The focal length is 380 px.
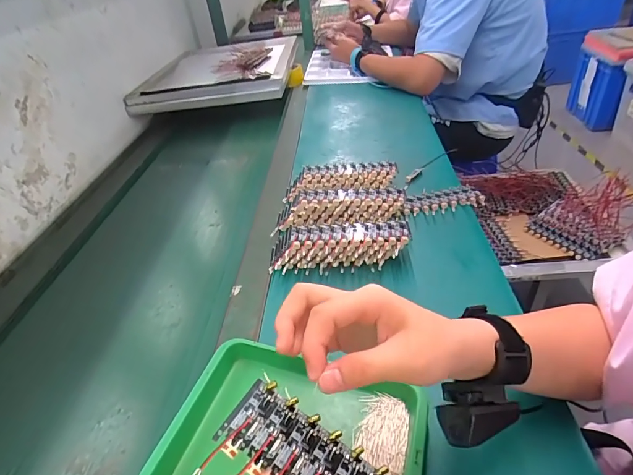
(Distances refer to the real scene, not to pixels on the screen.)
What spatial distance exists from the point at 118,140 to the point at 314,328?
37.39 inches

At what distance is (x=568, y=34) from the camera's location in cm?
226.7

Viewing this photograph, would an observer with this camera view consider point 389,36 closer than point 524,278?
No

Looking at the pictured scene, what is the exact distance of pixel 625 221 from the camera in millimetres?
810

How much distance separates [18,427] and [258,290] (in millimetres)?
633

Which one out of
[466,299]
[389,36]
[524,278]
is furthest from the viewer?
[389,36]

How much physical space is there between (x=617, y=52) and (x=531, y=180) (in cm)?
132.7

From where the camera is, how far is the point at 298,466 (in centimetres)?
20.7

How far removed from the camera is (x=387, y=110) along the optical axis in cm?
95.9

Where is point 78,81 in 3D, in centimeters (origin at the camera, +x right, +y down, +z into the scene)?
(-53.4, -34.9, 84.4)

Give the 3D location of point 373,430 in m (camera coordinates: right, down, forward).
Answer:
(0.052, 0.175, 0.340)

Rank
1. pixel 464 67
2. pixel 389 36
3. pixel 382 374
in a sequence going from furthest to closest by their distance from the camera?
pixel 389 36
pixel 464 67
pixel 382 374

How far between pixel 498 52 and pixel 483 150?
1.050 ft

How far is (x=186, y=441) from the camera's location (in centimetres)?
35.3

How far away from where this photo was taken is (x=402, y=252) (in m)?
0.507

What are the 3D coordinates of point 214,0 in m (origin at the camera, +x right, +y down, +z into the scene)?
(-0.411, -0.958, 1.521)

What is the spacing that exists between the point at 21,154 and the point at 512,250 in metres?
0.999

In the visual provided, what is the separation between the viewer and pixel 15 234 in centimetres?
65.2

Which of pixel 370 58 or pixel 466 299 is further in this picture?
pixel 370 58

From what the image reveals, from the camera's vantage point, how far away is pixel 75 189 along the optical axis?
80.7cm

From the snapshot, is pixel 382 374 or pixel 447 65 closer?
pixel 382 374

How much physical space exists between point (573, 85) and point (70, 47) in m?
2.519

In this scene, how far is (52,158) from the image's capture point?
2.479 feet
